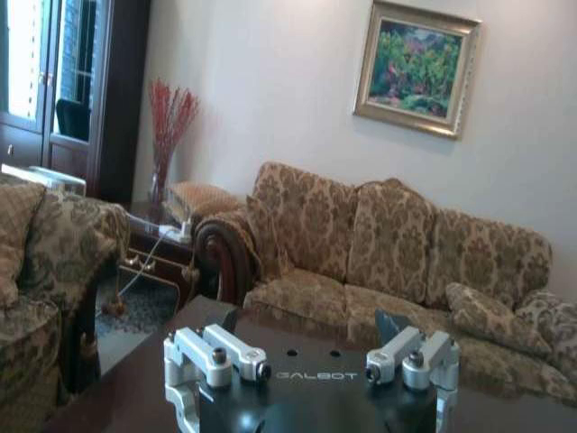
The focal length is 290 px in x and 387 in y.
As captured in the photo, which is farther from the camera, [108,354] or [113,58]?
[113,58]

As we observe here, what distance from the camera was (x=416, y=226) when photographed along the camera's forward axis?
1976 mm

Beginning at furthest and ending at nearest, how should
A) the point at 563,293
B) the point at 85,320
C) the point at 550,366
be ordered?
the point at 563,293 > the point at 550,366 > the point at 85,320

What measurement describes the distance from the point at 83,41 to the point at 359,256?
2374mm

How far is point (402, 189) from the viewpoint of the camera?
6.865 feet

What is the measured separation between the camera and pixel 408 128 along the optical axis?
7.369 ft

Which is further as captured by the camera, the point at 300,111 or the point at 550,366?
the point at 300,111

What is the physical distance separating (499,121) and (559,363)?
129.7cm

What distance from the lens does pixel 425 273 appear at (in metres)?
1.943

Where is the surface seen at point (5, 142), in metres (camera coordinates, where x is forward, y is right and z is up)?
(2.250, -2.203, 0.431)

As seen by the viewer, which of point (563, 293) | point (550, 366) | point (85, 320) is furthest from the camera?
point (563, 293)

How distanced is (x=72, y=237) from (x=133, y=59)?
5.660ft

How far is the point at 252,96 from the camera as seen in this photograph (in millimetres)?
2389

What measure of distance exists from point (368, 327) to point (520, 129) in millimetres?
1727

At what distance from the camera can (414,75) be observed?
7.215 feet

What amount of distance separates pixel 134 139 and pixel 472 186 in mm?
2745

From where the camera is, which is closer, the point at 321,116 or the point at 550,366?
the point at 550,366

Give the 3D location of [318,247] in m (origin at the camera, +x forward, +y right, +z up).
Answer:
(2.010, 0.184, -0.151)

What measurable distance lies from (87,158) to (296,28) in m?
1.740

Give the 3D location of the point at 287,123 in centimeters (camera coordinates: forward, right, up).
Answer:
(236.1, -3.7, 57.3)

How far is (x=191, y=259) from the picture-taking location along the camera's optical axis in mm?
1627

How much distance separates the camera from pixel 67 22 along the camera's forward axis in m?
2.180

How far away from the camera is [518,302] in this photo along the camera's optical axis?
1.855 m
